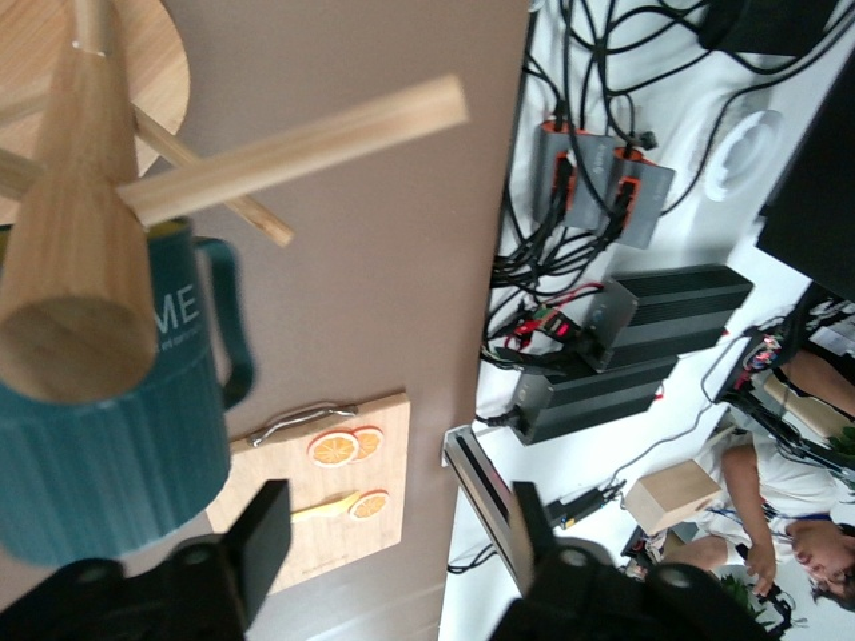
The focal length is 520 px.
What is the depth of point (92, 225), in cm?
9.8
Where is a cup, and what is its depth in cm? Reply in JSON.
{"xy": [108, 441], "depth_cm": 14.6}
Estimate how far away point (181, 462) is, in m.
0.162
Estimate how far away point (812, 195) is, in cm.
50.5
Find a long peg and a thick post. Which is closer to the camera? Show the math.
Long peg: at (294, 148), depth ≈ 11.2 cm
Thick post: at (74, 266), depth ≈ 8.7 cm
Compare the depths: 8.7 < 11.2
Answer: thick post
